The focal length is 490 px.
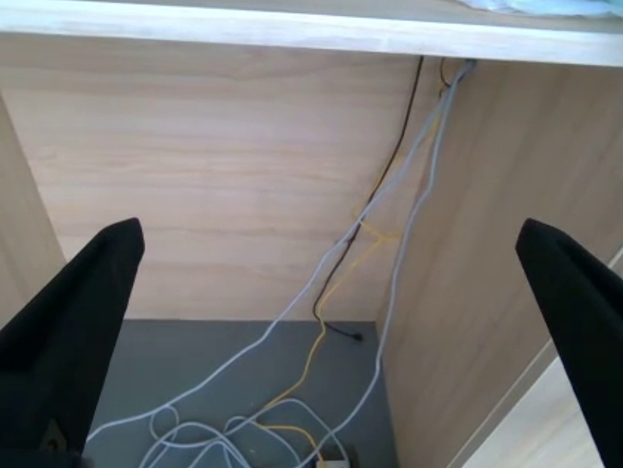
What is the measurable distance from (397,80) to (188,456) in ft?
2.758

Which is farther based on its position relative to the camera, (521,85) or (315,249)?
(315,249)

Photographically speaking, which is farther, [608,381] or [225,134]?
[225,134]

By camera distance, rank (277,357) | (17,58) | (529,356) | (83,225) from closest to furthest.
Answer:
1. (529,356)
2. (17,58)
3. (83,225)
4. (277,357)

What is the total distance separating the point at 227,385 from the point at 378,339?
379mm

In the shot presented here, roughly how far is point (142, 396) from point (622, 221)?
0.988 m

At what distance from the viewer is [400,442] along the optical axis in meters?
1.029

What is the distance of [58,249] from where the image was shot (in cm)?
98.4

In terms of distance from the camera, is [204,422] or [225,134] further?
[204,422]

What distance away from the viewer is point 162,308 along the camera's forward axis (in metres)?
1.175

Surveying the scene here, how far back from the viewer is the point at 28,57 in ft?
2.421

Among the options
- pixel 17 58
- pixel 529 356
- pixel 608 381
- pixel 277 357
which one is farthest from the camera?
pixel 277 357

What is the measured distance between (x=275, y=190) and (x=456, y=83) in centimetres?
36.9

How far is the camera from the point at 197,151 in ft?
2.872

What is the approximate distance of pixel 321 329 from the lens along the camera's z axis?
121.6 centimetres

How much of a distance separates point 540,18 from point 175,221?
0.819m

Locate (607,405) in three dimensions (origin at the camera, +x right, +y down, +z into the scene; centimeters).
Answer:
(5.8, 3.4, 9.6)

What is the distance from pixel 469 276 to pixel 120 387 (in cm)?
80.8

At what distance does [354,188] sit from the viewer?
953 millimetres

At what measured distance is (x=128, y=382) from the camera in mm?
1097

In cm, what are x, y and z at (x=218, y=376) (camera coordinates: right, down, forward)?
(-21.3, 33.2, 112.0)

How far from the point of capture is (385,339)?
114.4 centimetres

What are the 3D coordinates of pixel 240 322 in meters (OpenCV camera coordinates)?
(-0.173, 0.221, 1.210)
